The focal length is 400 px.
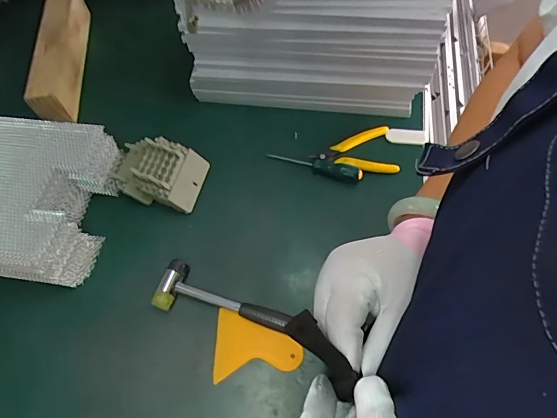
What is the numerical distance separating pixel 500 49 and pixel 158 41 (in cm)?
78.0

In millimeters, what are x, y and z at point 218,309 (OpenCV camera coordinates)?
(-71, 119, 477)

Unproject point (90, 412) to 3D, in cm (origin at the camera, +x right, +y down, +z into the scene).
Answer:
(-20.5, 22.2, 43.7)

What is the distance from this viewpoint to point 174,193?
53.6 cm

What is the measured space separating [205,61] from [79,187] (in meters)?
0.250

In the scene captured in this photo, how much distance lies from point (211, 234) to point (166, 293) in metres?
0.106

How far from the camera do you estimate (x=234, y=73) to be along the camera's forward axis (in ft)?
1.903

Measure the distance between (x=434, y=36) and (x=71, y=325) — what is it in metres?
0.571

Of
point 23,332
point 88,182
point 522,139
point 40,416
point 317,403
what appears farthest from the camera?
point 88,182

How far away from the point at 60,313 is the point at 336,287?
1.300 feet

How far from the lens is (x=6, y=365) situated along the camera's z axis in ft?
1.494

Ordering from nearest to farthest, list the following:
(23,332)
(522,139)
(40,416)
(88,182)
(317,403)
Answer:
(522,139) → (317,403) → (40,416) → (23,332) → (88,182)

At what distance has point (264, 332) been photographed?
1.530ft

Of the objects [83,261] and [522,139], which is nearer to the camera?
[522,139]

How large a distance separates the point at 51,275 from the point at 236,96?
0.357 metres

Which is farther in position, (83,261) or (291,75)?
(291,75)

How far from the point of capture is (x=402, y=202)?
12.28 inches

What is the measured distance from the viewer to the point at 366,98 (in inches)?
23.42

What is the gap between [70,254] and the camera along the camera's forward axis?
49.4cm

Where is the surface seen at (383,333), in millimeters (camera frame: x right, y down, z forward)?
(67, 79, 256)

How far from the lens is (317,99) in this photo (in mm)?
601

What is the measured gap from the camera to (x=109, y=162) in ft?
1.838

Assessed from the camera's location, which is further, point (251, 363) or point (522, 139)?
point (251, 363)
